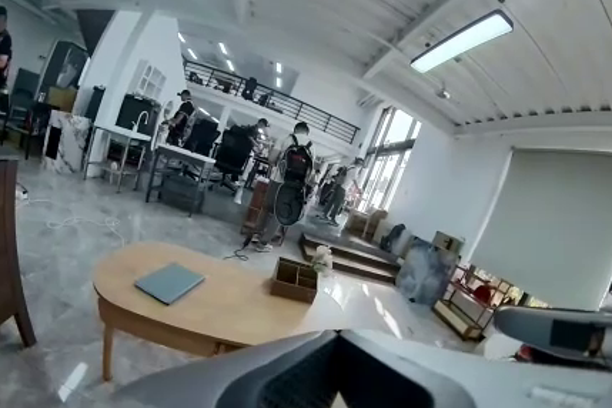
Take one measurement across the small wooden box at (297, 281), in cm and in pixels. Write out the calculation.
True size ≈ 20.0 cm
Edge pixels: (274, 275), (317, 287)
Size in the image = √((317 − 274)² + (287 − 275)²) = 45 px
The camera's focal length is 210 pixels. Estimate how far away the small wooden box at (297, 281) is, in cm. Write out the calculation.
Distance = focal length × true size / size in the image = 210 × 20.0 / 45 = 93.3 cm
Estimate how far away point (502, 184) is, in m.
2.439
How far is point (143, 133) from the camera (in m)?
2.382
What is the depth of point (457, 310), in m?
2.247
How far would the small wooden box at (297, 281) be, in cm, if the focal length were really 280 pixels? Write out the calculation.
Distance = focal length × true size / size in the image = 280 × 20.0 / 45 = 124.4 cm
